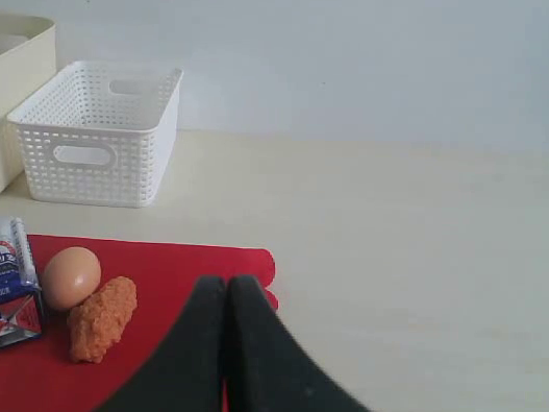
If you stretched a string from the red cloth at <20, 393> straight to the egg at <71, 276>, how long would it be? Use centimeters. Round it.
8 cm
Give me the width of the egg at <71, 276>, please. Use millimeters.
49 mm
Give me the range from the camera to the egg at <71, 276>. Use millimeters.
374 mm
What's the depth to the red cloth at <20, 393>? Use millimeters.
324 mm
